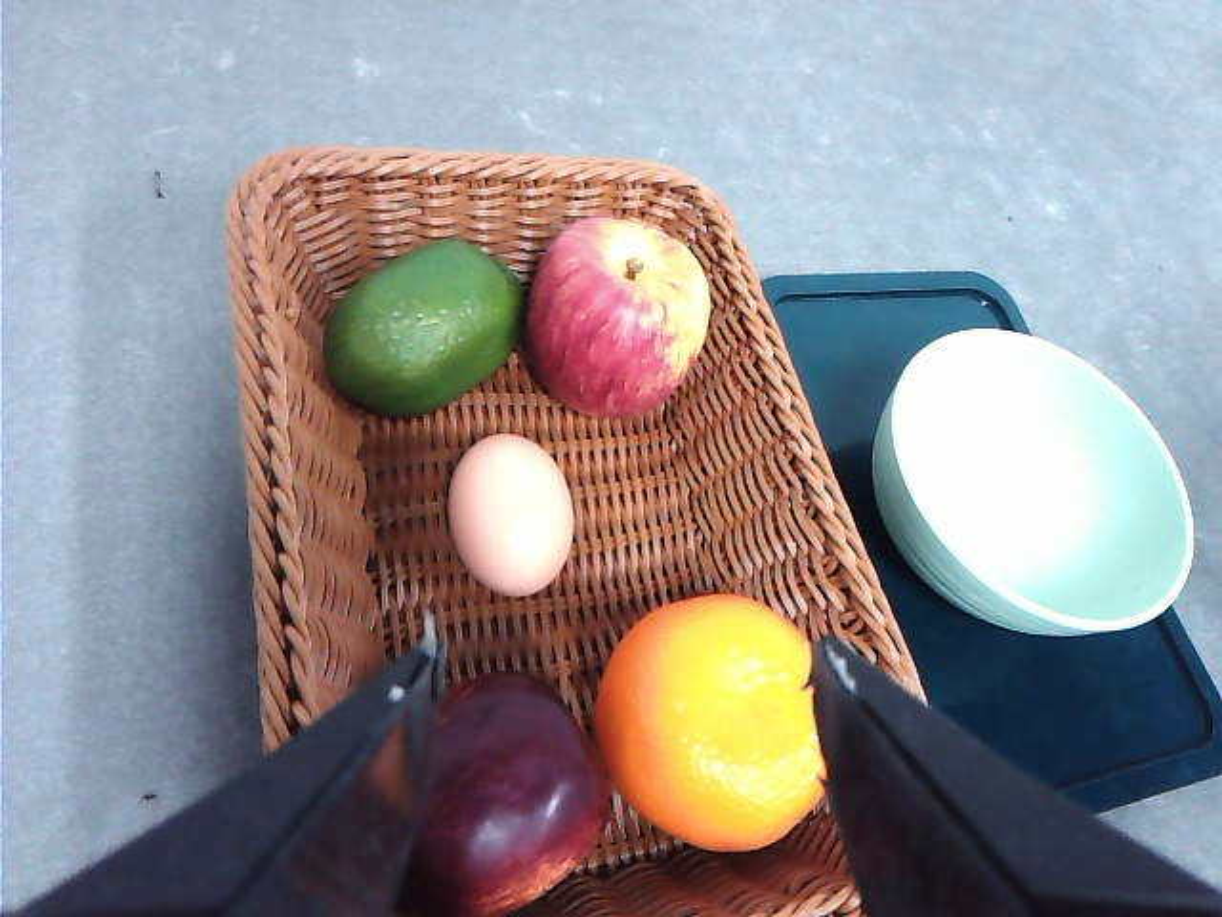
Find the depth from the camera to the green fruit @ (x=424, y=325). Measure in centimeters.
30.6cm
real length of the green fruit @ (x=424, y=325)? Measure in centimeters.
7.8cm
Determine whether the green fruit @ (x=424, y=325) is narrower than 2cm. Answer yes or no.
No
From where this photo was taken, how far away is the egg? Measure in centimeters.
29.6cm
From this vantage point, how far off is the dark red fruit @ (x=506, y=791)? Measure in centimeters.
23.1cm
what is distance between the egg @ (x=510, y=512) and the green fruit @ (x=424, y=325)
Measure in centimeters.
7.3cm
